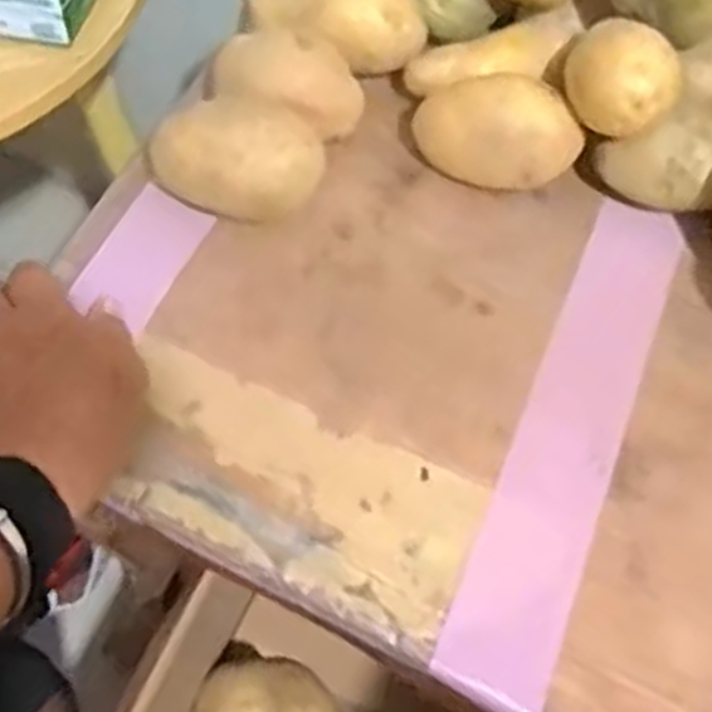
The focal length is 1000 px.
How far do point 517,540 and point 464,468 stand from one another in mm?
39

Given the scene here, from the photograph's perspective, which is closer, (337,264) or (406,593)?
(406,593)

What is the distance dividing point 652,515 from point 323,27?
30.5 centimetres

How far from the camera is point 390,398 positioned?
49.4 cm

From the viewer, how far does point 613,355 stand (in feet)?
1.70

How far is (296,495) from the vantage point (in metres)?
0.46

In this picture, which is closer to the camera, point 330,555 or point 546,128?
point 330,555

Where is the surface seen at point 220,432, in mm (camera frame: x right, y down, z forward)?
(-64, 35, 471)

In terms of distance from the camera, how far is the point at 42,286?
18.14 inches

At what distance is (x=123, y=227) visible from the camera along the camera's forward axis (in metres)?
0.53

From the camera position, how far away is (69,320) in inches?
17.59

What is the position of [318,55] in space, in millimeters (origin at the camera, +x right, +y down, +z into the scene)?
(-20, -163, 534)

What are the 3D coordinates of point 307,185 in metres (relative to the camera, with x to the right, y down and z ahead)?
(-0.025, -0.087, 0.505)

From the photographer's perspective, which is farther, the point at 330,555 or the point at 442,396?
the point at 442,396

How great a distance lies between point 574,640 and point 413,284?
0.19 metres

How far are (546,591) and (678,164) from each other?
235 millimetres

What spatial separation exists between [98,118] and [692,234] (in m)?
0.42

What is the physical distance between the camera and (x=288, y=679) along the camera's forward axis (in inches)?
33.82

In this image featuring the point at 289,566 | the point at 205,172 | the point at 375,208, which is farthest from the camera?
the point at 375,208

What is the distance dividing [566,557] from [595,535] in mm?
18

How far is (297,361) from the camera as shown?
1.632 feet

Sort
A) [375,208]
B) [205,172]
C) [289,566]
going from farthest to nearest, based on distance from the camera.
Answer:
[375,208] → [205,172] → [289,566]

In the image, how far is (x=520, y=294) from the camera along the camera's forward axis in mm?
535
